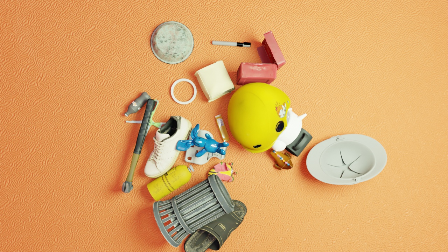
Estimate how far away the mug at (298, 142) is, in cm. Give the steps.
Edges: (307, 132), (290, 153)
Real size parallel to the image plane: about 9.6 cm
Size in the image = sqrt((307 - 290)^2 + (153 - 132)^2) = 27 px
Focal length: about 320 px
Depth = focal length * real size / size in the image = 320 * 9.6 / 27 = 113.8 cm
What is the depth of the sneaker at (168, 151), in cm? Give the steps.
Edges: (181, 116), (150, 177)
Real size parallel to the image plane: about 23.5 cm
Size in the image = sqrt((181 - 150)^2 + (177 - 116)^2) = 68 px
Depth = focal length * real size / size in the image = 320 * 23.5 / 68 = 110.6 cm
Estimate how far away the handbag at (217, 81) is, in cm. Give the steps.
Edges: (206, 66), (221, 96)
Real size parallel to the image plane: about 12.0 cm
Size in the image = sqrt((221 - 206)^2 + (96 - 66)^2) = 34 px
Depth = focal length * real size / size in the image = 320 * 12.0 / 34 = 112.9 cm
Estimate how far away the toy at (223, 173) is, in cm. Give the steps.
Edges: (208, 172), (236, 172)
Real size parallel to the image plane: about 10.3 cm
Size in the image = 236 - 208 = 28 px
Depth = focal length * real size / size in the image = 320 * 10.3 / 28 = 117.7 cm
